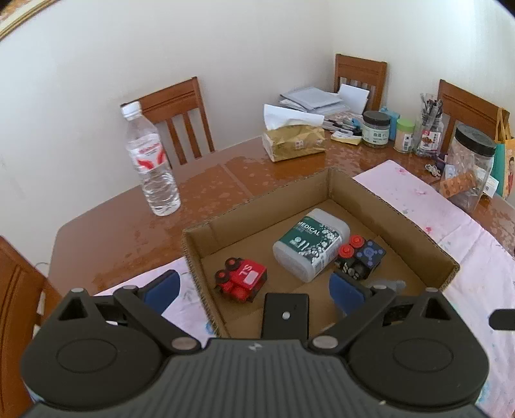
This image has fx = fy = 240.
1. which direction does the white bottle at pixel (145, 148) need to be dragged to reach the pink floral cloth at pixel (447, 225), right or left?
right
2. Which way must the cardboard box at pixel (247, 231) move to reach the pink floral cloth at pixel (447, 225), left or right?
right
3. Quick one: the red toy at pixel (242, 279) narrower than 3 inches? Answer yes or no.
yes
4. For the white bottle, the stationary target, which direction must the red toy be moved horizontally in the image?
left
